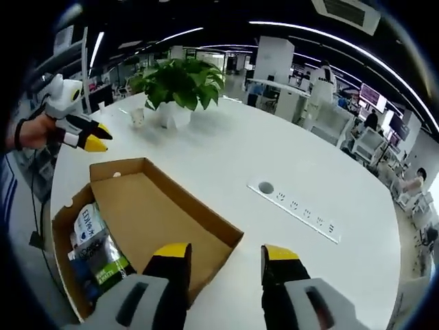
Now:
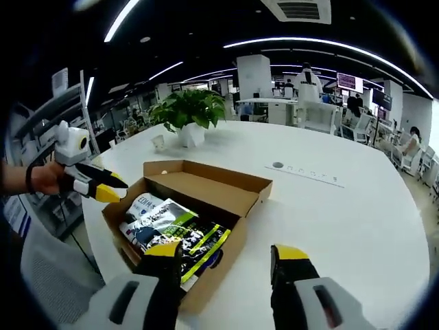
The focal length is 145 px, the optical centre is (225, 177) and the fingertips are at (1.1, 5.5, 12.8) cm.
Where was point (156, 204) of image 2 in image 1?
[94, 230]
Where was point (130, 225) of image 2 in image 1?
[71, 252]
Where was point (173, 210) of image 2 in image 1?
[106, 249]
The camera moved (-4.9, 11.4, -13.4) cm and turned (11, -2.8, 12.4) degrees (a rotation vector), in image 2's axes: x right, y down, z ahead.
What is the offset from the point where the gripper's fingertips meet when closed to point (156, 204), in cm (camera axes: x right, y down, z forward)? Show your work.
Same point in image 1: (94, 230)
Lens distortion: too large to triangulate
Depth by eye ≈ 28.5 cm
Right of the camera ≈ -15.1 cm
Down from the camera ≈ 5.9 cm
From the fingertips = (right, down, depth) - fingertips = (-15.1, 5.9, 28.5) - (1.1, 5.5, 12.8) = (-16.2, 0.4, 15.7) cm
Would the fingertips close on that exact spot? no
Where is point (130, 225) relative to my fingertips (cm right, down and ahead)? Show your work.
Same point in image 1: (71, 252)
Lens distortion: too large to triangulate
Depth by eye ≈ 22.2 cm
Right of the camera ≈ -18.1 cm
Down from the camera ≈ 9.1 cm
From the fingertips = (right, down, depth) - fingertips = (-18.1, 9.1, 22.2) - (1.1, 5.5, 12.8) = (-19.2, 3.6, 9.4) cm
Would the fingertips close on that exact spot? no
